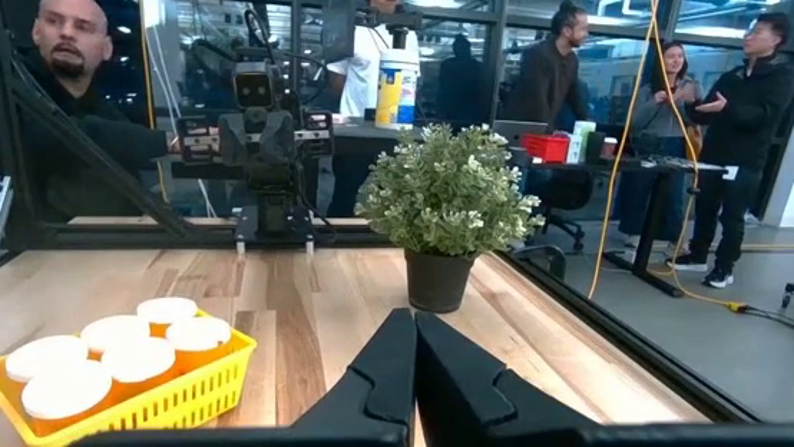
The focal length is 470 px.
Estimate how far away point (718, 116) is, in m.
2.699
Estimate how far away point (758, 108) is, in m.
2.578
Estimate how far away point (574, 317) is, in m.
0.570
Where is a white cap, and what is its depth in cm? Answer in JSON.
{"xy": [62, 391], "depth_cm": 27.4}
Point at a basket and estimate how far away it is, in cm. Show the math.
Location: (546, 146)
Endpoints: (526, 149), (566, 149)
Size in the image = 566 - 526 = 40 px
Physical size ≈ 20.8 cm
Depth = focal length × physical size / size in the image = 470 × 20.8 / 40 = 244.4 cm
